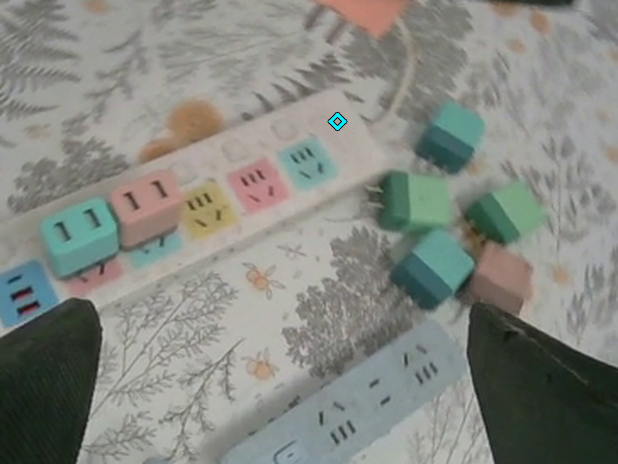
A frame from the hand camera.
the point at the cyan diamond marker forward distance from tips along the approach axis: 0.30 m.
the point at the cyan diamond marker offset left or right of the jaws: Right 0.04 m.
